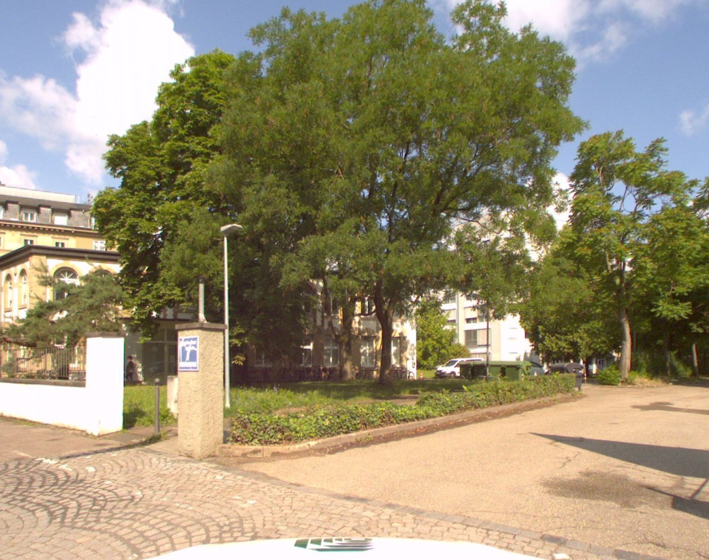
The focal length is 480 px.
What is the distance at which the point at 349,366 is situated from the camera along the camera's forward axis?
2778cm

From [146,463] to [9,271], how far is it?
30.4 metres

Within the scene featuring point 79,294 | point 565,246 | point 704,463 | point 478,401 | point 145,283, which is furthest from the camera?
point 565,246

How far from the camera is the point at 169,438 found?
25.8ft

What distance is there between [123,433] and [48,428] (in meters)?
1.72

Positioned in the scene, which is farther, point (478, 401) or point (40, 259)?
point (40, 259)

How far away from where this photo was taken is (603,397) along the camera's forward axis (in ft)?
65.4

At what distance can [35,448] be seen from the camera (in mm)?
6981

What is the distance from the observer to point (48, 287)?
26.4 metres

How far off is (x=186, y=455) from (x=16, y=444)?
3133mm

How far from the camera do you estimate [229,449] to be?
7.00m

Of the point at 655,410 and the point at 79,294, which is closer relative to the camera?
the point at 655,410

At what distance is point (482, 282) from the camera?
14.6 meters

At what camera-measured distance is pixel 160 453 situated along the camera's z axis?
22.1 feet

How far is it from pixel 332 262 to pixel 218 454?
7.23m

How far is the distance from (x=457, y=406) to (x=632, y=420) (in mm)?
4677

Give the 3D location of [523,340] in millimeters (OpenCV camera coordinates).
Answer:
(21175, 7804, 61234)

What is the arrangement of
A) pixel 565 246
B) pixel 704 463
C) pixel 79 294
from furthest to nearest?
1. pixel 565 246
2. pixel 79 294
3. pixel 704 463

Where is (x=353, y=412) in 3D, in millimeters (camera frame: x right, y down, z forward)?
(-32, 2432, 8600)

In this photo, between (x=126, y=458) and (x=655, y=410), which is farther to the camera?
(x=655, y=410)

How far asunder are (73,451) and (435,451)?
18.6 feet

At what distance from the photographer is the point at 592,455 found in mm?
7345

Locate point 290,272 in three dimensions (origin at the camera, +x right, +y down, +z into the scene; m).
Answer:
(-1.83, -0.18, 13.38)
